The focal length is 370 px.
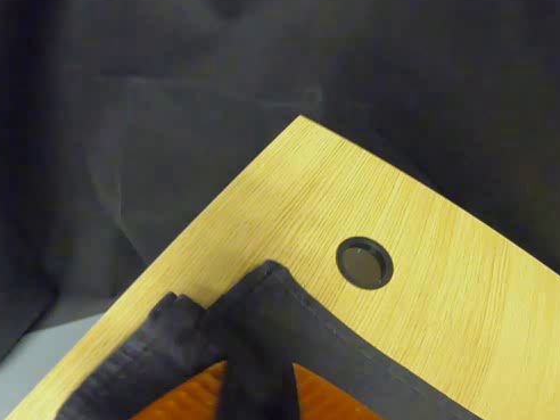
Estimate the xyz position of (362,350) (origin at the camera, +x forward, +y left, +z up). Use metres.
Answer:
(0.263, -0.066, -0.125)

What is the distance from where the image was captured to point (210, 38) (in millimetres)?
452

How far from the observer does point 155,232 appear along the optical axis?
0.72 m

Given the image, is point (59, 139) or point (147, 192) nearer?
point (59, 139)

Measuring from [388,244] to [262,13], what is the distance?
1.161 feet

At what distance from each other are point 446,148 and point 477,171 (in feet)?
0.16

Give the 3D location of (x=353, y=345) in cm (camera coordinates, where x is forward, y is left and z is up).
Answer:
(26.4, -5.9, -12.0)

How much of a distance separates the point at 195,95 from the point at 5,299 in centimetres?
60.8

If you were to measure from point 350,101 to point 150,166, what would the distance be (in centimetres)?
37.1

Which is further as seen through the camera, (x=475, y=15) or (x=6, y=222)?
(x=6, y=222)

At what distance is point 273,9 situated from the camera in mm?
395

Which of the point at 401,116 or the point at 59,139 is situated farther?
the point at 59,139

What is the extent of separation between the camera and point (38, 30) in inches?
13.79

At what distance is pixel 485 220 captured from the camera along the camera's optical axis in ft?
1.36

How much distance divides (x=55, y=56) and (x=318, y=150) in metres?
0.40

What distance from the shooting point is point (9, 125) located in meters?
0.41

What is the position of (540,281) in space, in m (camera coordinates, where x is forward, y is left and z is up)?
(0.372, -0.334, -0.101)

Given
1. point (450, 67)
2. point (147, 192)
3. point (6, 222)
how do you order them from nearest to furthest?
point (450, 67) → point (6, 222) → point (147, 192)

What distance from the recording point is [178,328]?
0.23 metres

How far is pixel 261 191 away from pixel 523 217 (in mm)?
317

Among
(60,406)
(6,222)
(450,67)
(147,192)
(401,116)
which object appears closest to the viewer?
(60,406)

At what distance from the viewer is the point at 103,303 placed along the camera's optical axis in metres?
0.82

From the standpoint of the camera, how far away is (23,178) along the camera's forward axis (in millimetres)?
494
